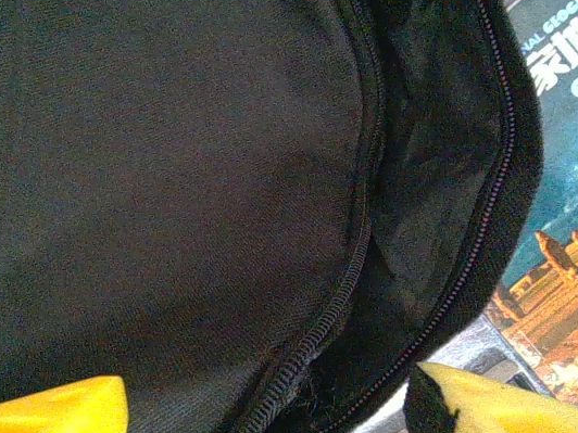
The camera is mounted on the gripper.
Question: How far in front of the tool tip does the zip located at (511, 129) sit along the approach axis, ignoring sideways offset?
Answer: Approximately 55 mm

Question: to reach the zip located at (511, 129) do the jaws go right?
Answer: Yes

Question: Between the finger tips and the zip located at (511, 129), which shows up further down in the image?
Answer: The finger tips

